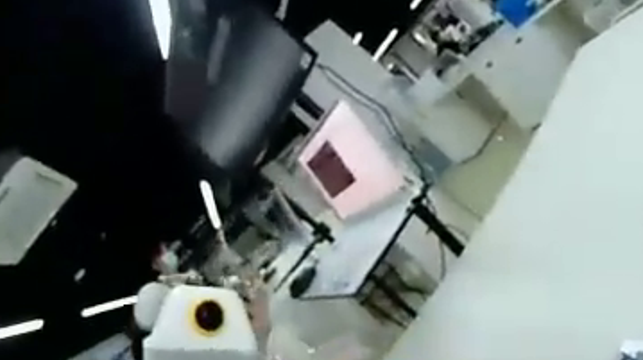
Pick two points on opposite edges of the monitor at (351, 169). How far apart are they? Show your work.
Real size ~ 22.6 cm
Endpoints: (318, 127), (379, 204)
Size in pixels = sqrt((379 - 318)**2 + (204 - 127)**2) = 98 px
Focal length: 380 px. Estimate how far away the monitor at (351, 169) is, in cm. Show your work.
Depth = focal length * real size / size in pixels = 380 * 22.6 / 98 = 87.6 cm
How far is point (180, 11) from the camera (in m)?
0.690
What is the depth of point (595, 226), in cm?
39.1
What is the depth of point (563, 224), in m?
0.463
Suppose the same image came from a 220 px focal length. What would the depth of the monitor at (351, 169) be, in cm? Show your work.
Depth = focal length * real size / size in pixels = 220 * 22.6 / 98 = 50.7 cm
